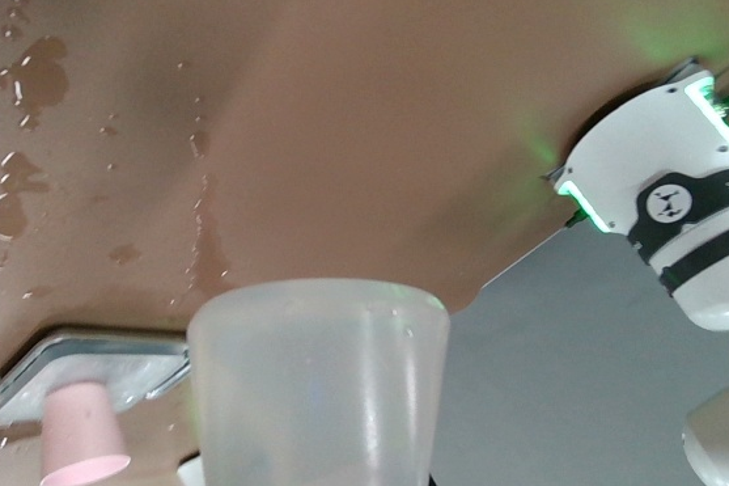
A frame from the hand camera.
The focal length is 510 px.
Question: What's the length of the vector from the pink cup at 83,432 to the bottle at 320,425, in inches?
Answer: 18.0

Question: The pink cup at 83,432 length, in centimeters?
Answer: 9.9

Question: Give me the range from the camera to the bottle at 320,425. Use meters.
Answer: 0.110

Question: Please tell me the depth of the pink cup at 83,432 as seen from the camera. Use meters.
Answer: 0.470

